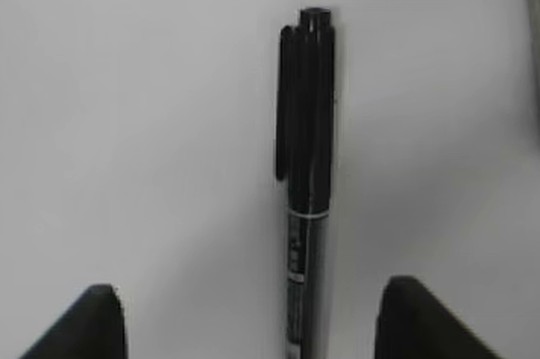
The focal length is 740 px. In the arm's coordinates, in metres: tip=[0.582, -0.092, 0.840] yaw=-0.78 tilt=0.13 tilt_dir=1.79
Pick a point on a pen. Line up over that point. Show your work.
Pen: pixel (305, 94)
Spot straight below the gripper: (276, 194)
Error right in the picture ≈ 0.007 m
Error up in the picture ≈ 0.026 m
Picture right, in the arm's axes = (cos(yaw), sin(yaw)) = (cos(-0.78), sin(-0.78)) = (0.711, -0.703)
Picture up, in the arm's axes = (-sin(yaw), cos(yaw)) = (0.703, 0.711)
Move = error right × picture right + error up × picture up = 0.007 × (0.711, -0.703) + 0.026 × (0.703, 0.711) = (0.023, 0.014) m
Target = tip + move = (0.582, -0.092) + (0.023, 0.014) = (0.605, -0.078) m
Distance to move = √(0.023² + 0.014²) = 0.027 m
Lined up already (within 0.02 m)? 0.027 ≥ 0.02, so no
